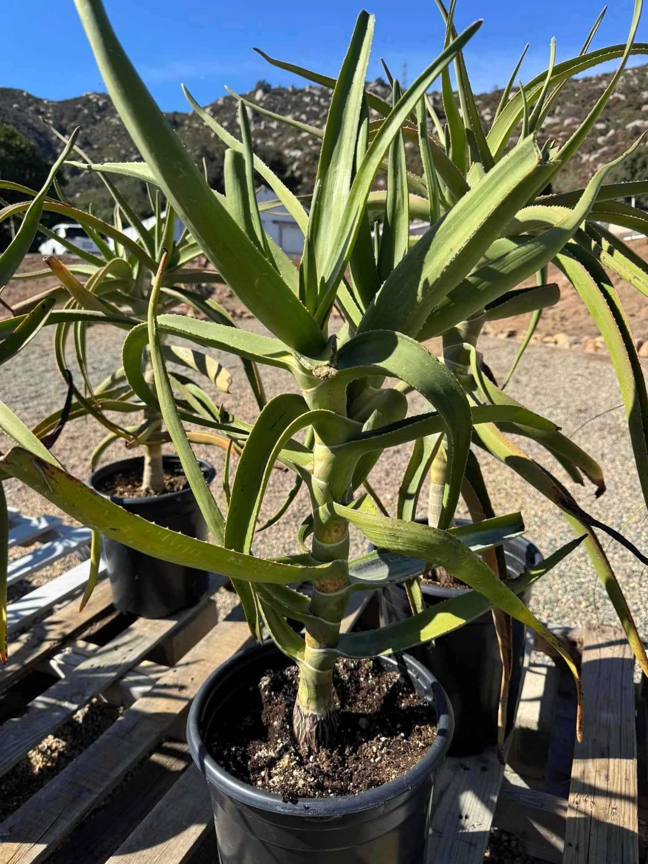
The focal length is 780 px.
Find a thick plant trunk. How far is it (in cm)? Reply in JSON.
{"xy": [324, 592], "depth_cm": 79.7}
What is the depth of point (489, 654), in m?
1.105
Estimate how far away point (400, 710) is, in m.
0.897
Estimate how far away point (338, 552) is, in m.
0.776
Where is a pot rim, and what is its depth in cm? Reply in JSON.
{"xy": [329, 803], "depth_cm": 73.4}
